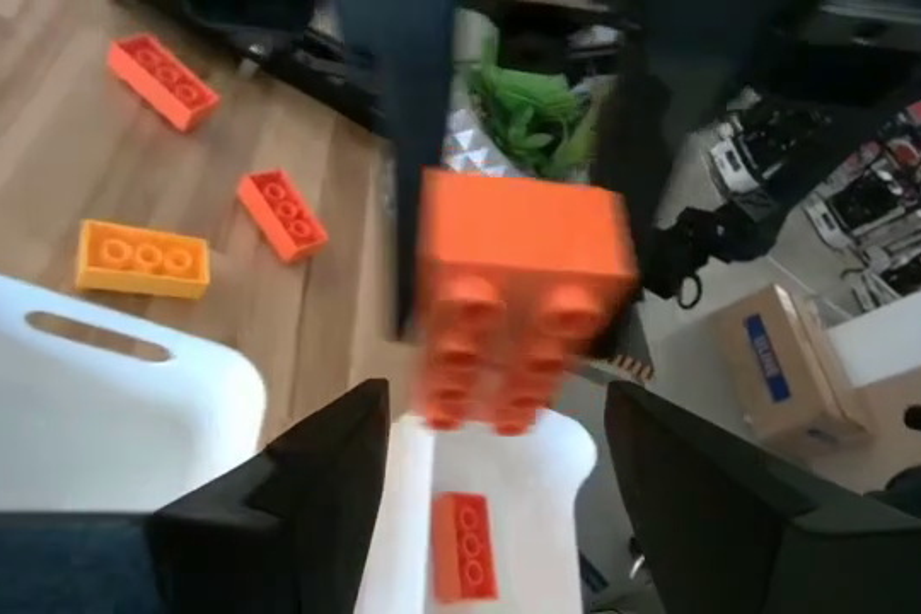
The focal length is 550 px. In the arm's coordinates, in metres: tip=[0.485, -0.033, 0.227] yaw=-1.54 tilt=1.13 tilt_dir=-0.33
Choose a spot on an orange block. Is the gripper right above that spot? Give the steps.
Orange block: at (144, 65)
Where the gripper would land: (508, 408)
Offset right in the image ≈ -0.125 m
Offset up in the image ≈ 0.308 m
Image right, in the arm's axes = (cos(yaw), sin(yaw)) = (cos(-1.54), sin(-1.54)) = (0.031, -1.000)
Image up, in the arm's axes = (-sin(yaw), cos(yaw)) = (1.000, 0.031)
Move = offset right * image right + offset up * image up = -0.125 * (0.031, -1.000) + 0.308 * (1.000, 0.031) = (0.304, 0.135) m
New position = tip + move = (0.485, -0.033) + (0.304, 0.135) = (0.789, 0.102) m
Distance to move = sqrt(0.304^2 + 0.135^2) = 0.333 m
Lined up (within 0.02 m)? 0.333 >= 0.02, so no
